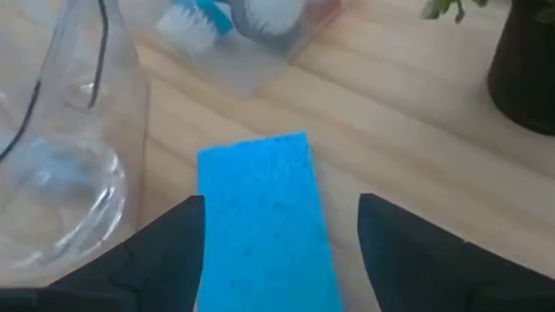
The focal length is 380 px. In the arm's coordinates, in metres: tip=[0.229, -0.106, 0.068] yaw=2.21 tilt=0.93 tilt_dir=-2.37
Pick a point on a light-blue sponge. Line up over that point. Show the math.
Light-blue sponge: at (269, 299)
Where the gripper would land: (300, 271)
Error right in the picture ≈ -0.014 m
Error up in the picture ≈ -0.011 m
Picture right, in the arm's axes = (cos(yaw), sin(yaw)) = (cos(2.21), sin(2.21)) = (-0.597, 0.803)
Picture up, in the arm's axes = (-sin(yaw), cos(yaw)) = (-0.803, -0.597)
Move = error right · picture right + error up · picture up = -0.014 · (-0.597, 0.803) + (-0.011) · (-0.803, -0.597) = (0.017, -0.005) m
Target = tip + move = (0.229, -0.106) + (0.017, -0.005) = (0.246, -0.111) m
Length of the move = √(0.017² + (-0.005)²) = 0.018 m
Lined up to begin with (within 0.02 m)? 0.018 < 0.02, so yes
